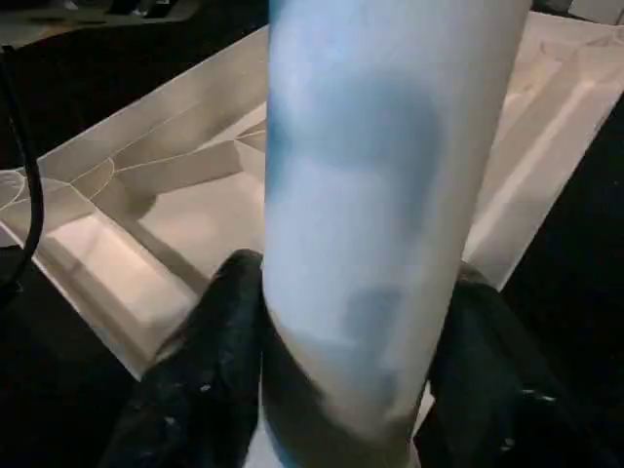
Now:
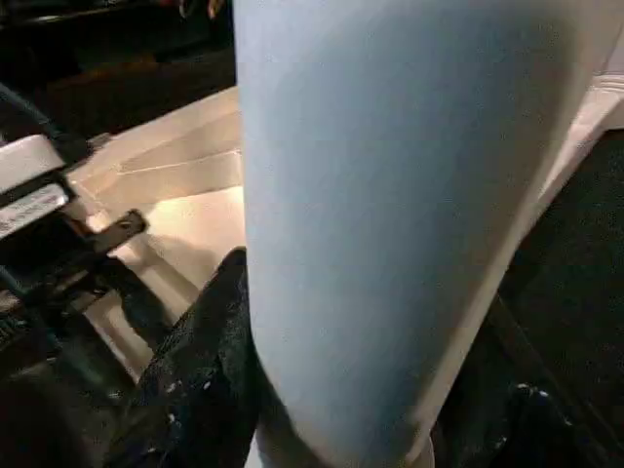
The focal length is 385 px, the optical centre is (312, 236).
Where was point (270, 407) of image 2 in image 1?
on the gripper
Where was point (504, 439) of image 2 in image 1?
on the gripper
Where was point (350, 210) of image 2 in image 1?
out of view
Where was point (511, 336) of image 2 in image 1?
on the gripper
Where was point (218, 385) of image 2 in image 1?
on the gripper
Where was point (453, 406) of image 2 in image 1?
on the gripper
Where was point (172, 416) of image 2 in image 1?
on the gripper
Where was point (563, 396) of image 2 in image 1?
on the gripper
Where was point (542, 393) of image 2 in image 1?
on the gripper
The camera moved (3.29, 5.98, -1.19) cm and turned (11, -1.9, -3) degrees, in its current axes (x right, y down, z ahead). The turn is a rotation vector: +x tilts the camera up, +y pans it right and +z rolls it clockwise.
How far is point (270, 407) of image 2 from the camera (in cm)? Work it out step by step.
Same point in image 1: it moves with the camera, so can't triangulate
Depth by eye ≈ 7.5 cm
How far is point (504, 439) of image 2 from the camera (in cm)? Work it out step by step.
Same point in image 1: it moves with the camera, so can't triangulate
Depth by eye ≈ 6.3 cm
